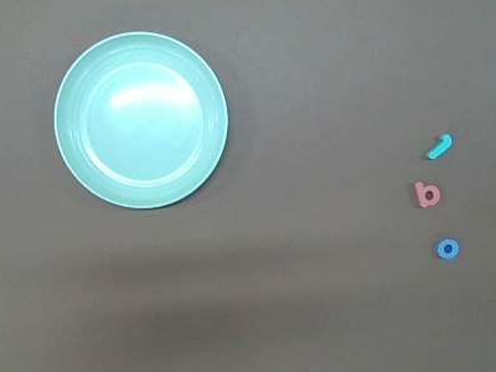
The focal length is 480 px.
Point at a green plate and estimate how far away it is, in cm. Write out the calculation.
Position in the image: (139, 99)
Edges: (141, 32), (141, 207)
Size in pixels = 207 − 32 = 175 px
Actual size ≈ 19.6 cm
Depth = focal length × actual size / size in pixels = 480 × 19.6 / 175 = 53.8 cm
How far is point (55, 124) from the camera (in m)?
0.543
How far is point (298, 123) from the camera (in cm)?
56.3
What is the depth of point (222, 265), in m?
0.589
